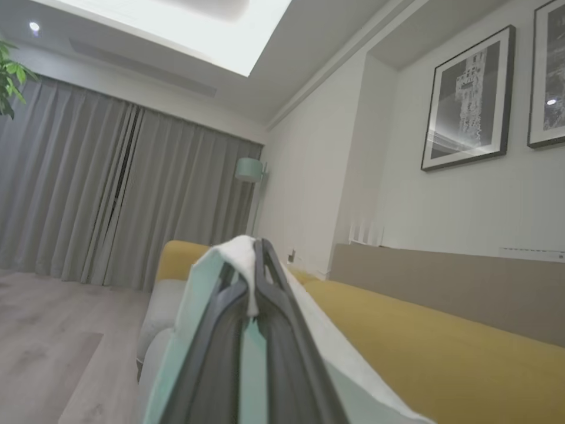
Depth comparison between the spot at (490, 85) and the spot at (392, 164): which is farther?
Answer:
spot at (392, 164)
Depth comparison between the spot at (311, 221) and the spot at (120, 148): which is farther?
Answer:
spot at (120, 148)
What's the range from the camera to the spot at (133, 269)? (Unit: m) Round it. Just the number.
Answer:
3.0
Please tell me the depth of the spot at (101, 85) as seen from the camera. (Unit: m) Round it. Just the number.
Answer:
2.9
How far does the camera sit from the spot at (195, 152)? (Unit: m) Round it. Just the number.
Answer:
3.3
